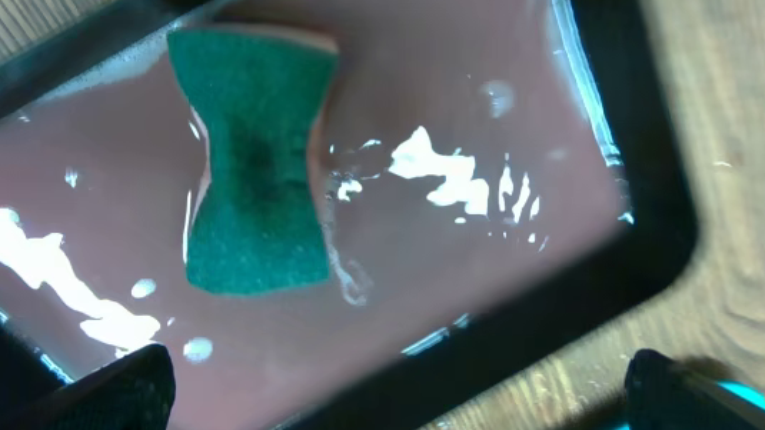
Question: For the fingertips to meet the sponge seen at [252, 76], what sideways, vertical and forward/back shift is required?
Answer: Getting the fingertips onto the sponge requires moving 4.5 centimetres to the left, 4.5 centimetres up and 7.7 centimetres forward.

